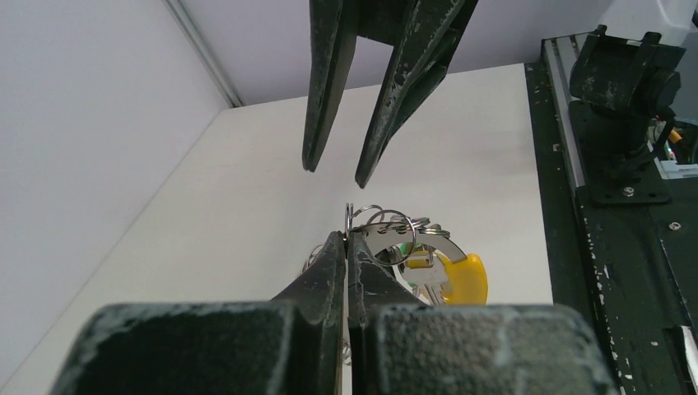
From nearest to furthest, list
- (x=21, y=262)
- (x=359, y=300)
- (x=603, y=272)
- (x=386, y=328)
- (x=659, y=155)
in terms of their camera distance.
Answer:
(x=386, y=328) → (x=359, y=300) → (x=603, y=272) → (x=659, y=155) → (x=21, y=262)

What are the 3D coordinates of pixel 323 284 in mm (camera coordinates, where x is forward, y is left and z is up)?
(90, 7, -21)

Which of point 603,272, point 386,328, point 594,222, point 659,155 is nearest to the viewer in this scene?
point 386,328

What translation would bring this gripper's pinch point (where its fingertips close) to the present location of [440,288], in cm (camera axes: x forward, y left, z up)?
(1.8, -4.4, -2.4)

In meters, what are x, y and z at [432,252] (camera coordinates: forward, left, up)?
(0.159, -0.036, -0.023)

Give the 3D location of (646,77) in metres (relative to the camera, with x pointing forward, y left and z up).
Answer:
(0.340, -0.285, 0.119)

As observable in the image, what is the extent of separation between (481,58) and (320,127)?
68.0cm

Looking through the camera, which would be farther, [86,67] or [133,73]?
[133,73]

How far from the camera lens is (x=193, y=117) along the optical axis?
0.82 meters

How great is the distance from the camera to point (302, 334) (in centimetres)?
4.0

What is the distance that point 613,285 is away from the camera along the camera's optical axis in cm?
33.7

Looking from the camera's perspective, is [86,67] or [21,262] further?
[86,67]

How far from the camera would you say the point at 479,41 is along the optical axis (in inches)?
26.92

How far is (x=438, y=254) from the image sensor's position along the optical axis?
161mm

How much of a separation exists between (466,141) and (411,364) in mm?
548

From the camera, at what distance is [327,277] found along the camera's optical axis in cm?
9.5

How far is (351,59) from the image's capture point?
15.5cm

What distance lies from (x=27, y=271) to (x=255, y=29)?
609 millimetres

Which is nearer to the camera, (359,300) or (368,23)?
(359,300)

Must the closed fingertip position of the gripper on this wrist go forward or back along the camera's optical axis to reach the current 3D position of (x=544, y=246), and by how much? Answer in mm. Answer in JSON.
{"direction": "forward", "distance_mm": 239}

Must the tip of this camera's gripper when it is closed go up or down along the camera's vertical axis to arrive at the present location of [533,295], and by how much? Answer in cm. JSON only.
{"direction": "down", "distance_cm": 7.8}

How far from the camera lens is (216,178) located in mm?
694

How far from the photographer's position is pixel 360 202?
1.721 feet

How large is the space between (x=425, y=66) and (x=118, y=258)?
65.7 cm

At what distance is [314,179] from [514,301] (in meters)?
0.36

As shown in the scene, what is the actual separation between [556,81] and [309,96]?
57.0 cm

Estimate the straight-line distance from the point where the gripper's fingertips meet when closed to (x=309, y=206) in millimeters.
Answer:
410
